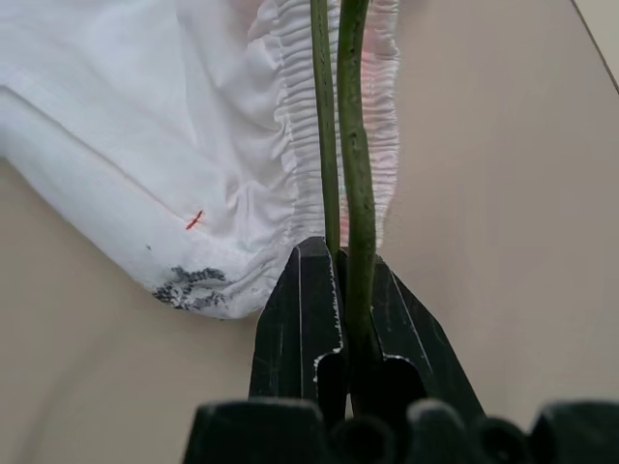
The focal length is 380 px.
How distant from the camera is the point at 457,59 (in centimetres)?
20.8

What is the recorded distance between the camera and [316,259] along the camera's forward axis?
0.078 meters

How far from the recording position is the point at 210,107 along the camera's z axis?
150 millimetres

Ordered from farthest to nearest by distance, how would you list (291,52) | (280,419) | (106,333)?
(106,333) > (291,52) > (280,419)

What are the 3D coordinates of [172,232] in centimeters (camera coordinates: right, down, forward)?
(-4.6, 0.1, 13.3)

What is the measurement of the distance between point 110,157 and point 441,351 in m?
0.138

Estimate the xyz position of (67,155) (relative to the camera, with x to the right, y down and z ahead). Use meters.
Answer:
(-0.093, -0.029, 0.148)

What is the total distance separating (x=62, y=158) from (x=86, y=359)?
7.9 cm

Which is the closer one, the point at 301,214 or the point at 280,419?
the point at 280,419

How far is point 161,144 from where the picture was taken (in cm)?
14.5

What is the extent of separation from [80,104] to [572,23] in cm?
28.1

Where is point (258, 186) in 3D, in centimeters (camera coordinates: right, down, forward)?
(-1.6, -1.6, 13.7)

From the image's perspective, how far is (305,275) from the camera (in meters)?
0.073

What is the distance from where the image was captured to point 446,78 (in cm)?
20.3

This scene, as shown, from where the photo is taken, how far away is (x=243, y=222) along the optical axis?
0.136 meters

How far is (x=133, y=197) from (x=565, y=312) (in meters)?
0.202

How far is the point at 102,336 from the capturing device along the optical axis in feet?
0.491

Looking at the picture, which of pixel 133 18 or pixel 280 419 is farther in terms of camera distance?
pixel 133 18

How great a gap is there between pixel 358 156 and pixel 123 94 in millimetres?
139

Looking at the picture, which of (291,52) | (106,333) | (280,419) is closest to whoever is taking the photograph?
(280,419)

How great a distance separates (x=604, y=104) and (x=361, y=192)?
241mm

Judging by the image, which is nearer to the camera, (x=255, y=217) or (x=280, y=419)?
(x=280, y=419)

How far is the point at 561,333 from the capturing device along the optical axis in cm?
18.0
